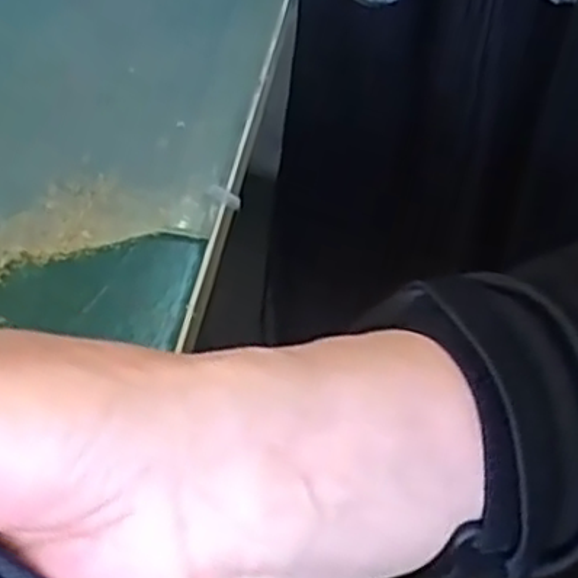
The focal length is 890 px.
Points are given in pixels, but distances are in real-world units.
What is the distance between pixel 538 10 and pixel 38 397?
1.419ft

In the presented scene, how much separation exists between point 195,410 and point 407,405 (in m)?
0.055

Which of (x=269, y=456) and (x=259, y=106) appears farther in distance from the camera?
(x=259, y=106)

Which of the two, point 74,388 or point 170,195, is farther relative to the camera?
point 170,195

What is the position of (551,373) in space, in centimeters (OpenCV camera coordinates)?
(6.5, 2.1, 22.9)

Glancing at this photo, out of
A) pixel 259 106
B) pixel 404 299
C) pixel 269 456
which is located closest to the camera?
pixel 269 456

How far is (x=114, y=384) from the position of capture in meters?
0.165

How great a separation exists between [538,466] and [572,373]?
0.026 metres

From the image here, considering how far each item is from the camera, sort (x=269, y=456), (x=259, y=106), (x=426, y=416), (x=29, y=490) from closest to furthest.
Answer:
(x=29, y=490) → (x=269, y=456) → (x=426, y=416) → (x=259, y=106)

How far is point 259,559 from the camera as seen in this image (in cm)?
18.0

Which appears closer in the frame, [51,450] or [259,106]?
[51,450]

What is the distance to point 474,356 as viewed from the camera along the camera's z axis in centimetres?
22.0

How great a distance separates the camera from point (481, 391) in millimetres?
216

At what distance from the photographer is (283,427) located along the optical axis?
0.591 feet

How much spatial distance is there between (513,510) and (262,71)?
1.064 feet

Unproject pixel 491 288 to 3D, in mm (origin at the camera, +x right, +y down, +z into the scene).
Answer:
(54, 0, 246)

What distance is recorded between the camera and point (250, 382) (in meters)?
0.179

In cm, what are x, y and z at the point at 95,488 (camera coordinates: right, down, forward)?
(-3.6, 3.7, 16.3)

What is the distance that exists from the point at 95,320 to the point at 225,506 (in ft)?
0.684

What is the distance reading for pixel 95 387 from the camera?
0.163 m

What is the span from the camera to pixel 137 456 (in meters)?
0.166

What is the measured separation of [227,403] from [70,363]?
1.24 inches

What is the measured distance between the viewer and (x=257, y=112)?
18.29 inches
